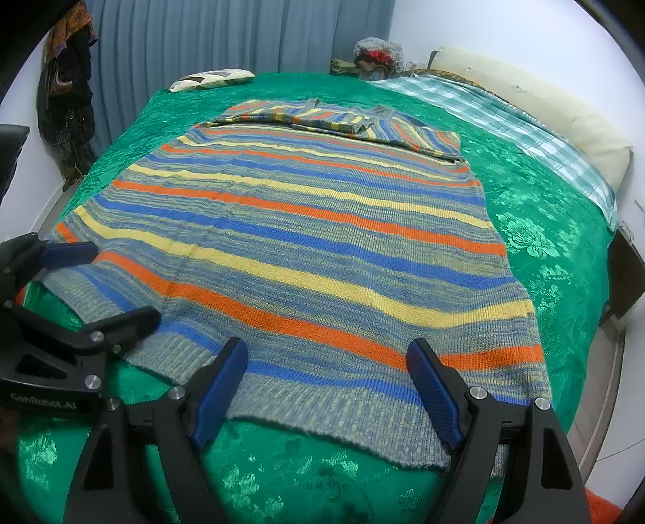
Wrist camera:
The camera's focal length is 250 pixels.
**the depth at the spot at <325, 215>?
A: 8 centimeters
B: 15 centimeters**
B: 15 centimeters

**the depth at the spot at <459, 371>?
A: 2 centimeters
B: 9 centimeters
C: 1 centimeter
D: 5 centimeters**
B: 9 centimeters

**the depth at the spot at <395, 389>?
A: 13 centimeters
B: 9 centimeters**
B: 9 centimeters

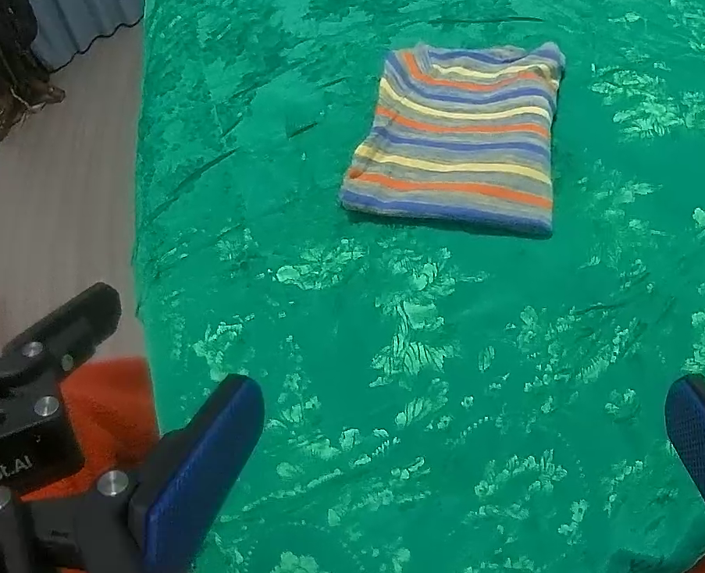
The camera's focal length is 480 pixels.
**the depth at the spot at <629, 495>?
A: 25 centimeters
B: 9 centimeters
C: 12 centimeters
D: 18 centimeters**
A: 25 centimeters

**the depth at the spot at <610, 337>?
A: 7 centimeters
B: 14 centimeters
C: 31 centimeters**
C: 31 centimeters

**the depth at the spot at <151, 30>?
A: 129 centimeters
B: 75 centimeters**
B: 75 centimeters

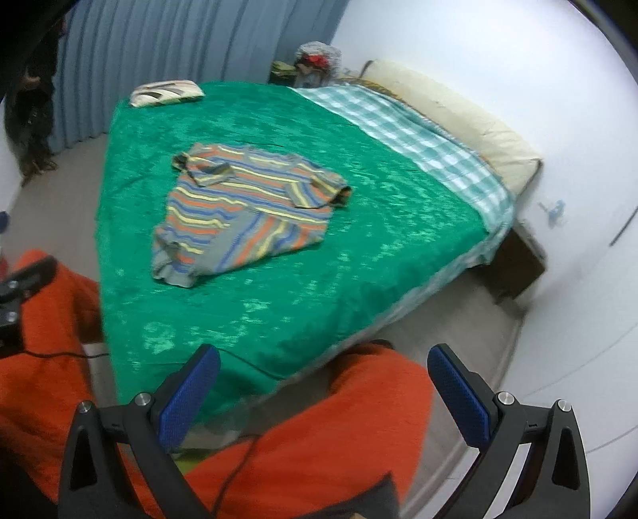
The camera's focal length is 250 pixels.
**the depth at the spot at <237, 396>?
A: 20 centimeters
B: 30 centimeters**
B: 30 centimeters

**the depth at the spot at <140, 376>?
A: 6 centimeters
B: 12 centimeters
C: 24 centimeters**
C: 24 centimeters

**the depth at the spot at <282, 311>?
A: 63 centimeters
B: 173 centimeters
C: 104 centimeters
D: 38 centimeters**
D: 38 centimeters

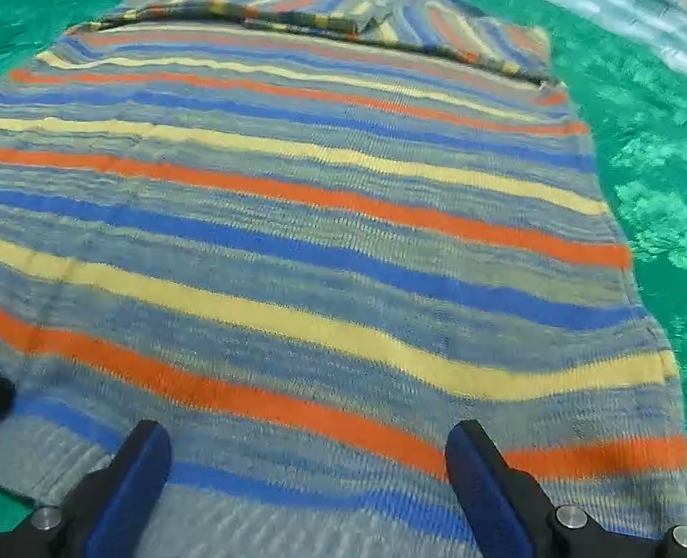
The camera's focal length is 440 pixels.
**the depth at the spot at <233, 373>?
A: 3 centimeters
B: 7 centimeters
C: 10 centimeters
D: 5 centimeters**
C: 10 centimeters

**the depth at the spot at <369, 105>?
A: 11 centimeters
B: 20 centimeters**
B: 20 centimeters

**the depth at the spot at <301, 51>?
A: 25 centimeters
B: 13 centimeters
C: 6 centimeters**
A: 25 centimeters

